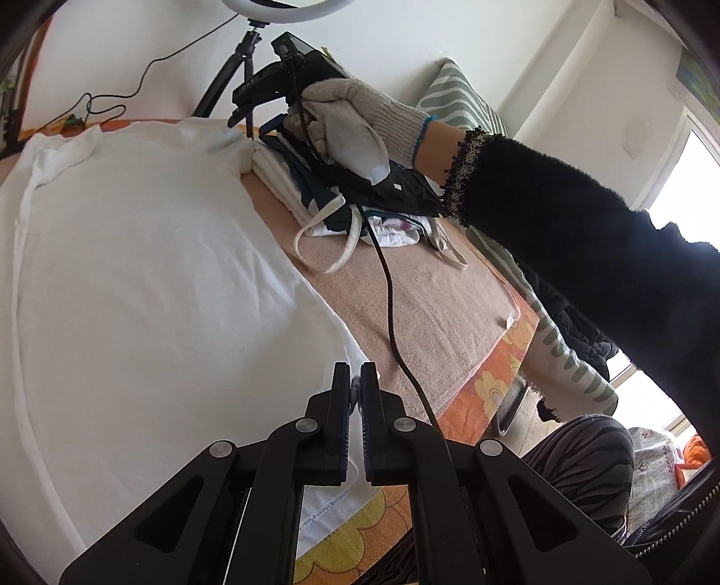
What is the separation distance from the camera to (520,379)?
104.1cm

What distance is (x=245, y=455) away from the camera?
0.065 m

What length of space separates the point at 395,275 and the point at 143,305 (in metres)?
0.243

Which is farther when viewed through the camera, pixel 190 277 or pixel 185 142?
pixel 185 142

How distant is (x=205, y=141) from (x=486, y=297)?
0.468 metres

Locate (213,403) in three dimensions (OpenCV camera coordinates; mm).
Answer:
(-75, 56, 120)

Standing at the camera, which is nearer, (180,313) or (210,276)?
(180,313)

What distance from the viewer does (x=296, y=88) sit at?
0.748 feet

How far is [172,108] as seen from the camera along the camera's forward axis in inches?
13.51

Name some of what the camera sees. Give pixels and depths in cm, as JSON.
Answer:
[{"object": "striped cushion", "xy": [460, 98], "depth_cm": 61.4}, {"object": "beige blanket", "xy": [428, 315], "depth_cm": 28.1}, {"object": "white shirt", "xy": [135, 292], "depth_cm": 13.2}]

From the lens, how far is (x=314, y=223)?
0.803 feet

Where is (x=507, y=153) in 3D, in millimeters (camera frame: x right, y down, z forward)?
(115, -109, 173)

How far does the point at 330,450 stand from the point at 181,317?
0.126 metres

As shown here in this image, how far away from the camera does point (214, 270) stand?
0.178 meters

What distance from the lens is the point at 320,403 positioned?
91 mm

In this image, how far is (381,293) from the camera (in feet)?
0.869

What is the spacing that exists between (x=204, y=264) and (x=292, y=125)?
0.188 meters
